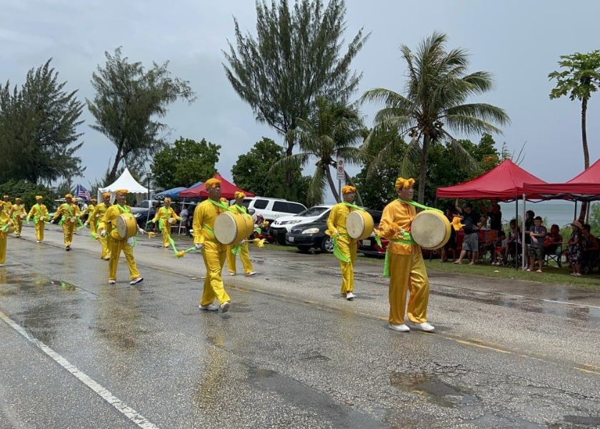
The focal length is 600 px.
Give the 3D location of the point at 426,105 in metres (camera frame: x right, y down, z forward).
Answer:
(4.74, -4.09, 22.62)

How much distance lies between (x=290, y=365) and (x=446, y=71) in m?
18.8

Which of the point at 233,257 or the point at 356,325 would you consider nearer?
the point at 356,325

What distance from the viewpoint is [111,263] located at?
1175 centimetres

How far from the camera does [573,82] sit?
18531 millimetres

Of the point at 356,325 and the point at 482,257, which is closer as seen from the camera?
the point at 356,325

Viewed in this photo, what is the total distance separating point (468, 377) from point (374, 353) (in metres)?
1.13

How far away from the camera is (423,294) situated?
7.46 metres

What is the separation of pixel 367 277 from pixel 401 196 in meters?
6.46

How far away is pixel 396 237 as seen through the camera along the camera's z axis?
743 centimetres

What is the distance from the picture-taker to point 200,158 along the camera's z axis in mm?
41969

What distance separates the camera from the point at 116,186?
36.8m

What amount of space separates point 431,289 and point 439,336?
4.89 m

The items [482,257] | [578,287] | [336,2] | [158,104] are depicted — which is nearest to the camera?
[578,287]

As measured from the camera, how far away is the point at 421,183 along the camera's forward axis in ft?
74.6

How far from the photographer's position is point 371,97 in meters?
23.5

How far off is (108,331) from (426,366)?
3.89m

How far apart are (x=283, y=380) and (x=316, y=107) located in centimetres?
3163

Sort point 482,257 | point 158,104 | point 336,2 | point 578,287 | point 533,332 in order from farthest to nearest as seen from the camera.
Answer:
point 158,104, point 336,2, point 482,257, point 578,287, point 533,332

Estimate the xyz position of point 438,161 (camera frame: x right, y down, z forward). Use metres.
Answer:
(6.14, -2.33, 26.75)

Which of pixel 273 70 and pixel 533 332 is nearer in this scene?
pixel 533 332

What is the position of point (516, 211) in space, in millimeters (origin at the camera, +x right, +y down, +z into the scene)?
(6246, -93, 17344)

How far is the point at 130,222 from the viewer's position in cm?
1148
